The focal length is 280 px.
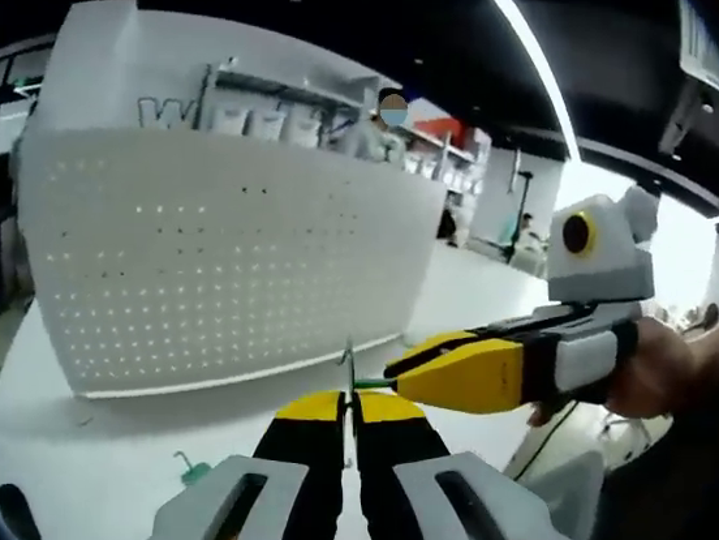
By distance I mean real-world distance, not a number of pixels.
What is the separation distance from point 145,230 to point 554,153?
20.255 feet

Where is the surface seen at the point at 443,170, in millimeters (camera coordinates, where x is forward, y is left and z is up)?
(3471, -1153, 1338)

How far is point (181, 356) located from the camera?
32.7 cm

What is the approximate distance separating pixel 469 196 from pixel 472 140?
1.018 meters

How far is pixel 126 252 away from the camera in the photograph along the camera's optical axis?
0.772 ft

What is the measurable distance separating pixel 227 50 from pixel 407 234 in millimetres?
2765

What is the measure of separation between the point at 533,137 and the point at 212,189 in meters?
5.611

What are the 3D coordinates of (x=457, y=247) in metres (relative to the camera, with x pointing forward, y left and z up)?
(1.979, -0.737, 0.166)

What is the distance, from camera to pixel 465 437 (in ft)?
1.251

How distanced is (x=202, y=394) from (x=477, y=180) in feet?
16.941

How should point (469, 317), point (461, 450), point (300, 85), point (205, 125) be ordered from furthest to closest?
1. point (300, 85)
2. point (205, 125)
3. point (469, 317)
4. point (461, 450)

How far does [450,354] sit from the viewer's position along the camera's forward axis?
0.098 m

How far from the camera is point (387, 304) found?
581mm

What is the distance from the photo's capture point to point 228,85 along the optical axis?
1859mm

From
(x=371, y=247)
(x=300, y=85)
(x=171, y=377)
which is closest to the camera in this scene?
(x=171, y=377)

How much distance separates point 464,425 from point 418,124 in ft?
13.329

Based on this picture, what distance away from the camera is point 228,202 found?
29.9cm

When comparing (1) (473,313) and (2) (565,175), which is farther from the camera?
(2) (565,175)

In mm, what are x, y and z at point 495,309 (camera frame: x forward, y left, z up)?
(956, -518, -153)

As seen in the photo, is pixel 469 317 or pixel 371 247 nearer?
pixel 371 247

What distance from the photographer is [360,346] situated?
0.581m

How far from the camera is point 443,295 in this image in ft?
3.248

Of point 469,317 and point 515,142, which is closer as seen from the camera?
point 469,317
